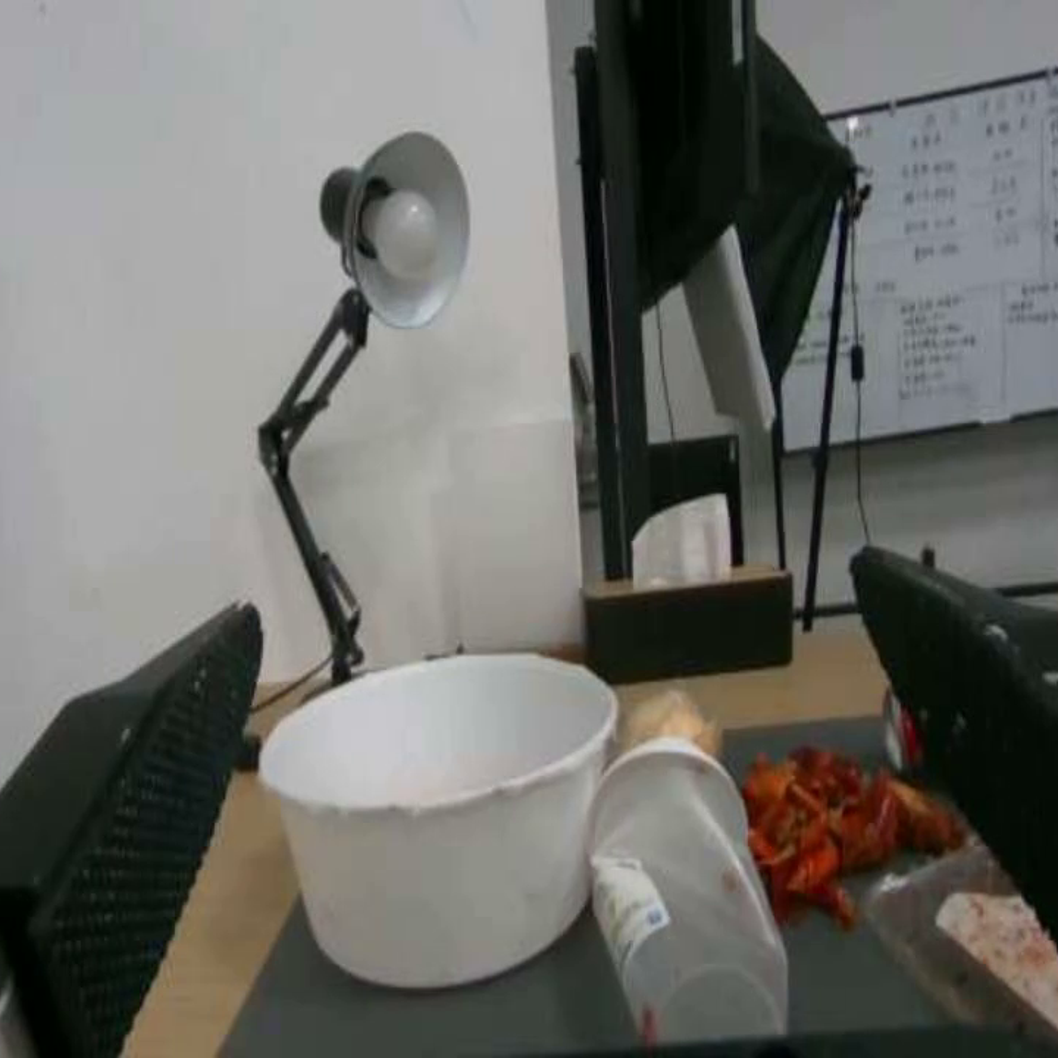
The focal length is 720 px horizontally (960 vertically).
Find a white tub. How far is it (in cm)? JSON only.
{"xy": [426, 835], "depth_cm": 35.8}
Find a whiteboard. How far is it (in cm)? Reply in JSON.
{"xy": [1029, 247], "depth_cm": 246.4}
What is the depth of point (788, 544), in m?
2.767
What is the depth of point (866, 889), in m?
0.413
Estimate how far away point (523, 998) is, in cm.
37.2
